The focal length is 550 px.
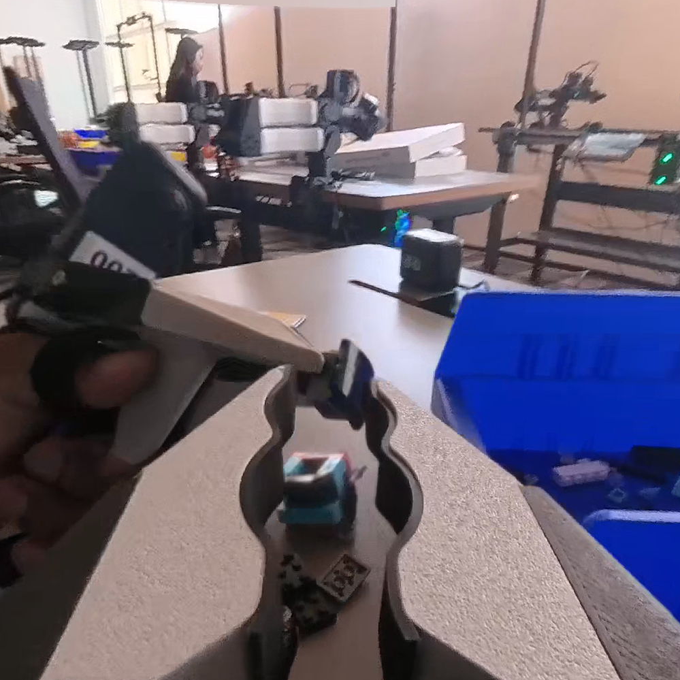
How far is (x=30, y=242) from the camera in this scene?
10.000ft

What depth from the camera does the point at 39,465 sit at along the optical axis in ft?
0.65

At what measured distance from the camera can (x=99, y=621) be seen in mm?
65

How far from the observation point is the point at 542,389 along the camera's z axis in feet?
1.13

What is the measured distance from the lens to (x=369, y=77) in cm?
497.7

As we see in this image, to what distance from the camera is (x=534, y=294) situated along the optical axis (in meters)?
0.33

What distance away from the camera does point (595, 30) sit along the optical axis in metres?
3.65

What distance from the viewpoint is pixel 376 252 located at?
90.4 centimetres

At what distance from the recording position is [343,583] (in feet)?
0.78
